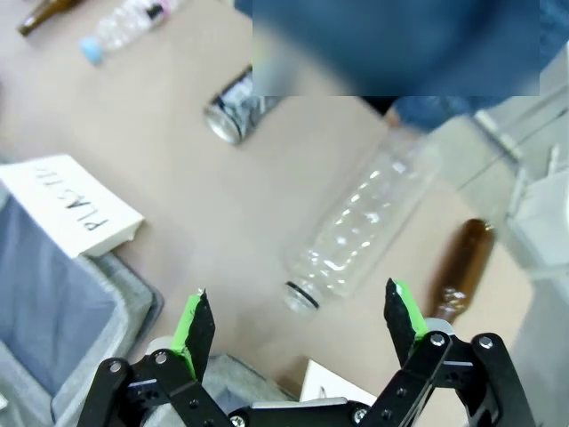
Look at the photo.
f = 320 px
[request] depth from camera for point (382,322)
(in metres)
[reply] I'd estimate 0.354 m.
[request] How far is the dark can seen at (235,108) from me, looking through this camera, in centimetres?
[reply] Roughly 32.1 cm from the viewpoint.
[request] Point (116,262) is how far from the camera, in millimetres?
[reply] About 281 mm.
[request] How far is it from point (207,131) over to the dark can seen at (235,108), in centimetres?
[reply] ~5.4 cm
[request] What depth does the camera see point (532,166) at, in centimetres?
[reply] 144.2 cm or so.
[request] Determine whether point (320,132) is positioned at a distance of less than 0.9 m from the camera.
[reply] yes
